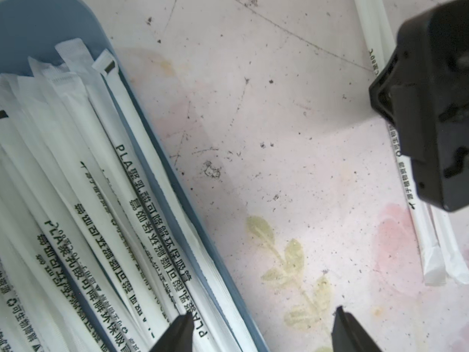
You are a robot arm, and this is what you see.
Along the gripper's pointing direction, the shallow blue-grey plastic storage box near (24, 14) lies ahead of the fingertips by 0.090 m.
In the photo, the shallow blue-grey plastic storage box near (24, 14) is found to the left of the gripper.
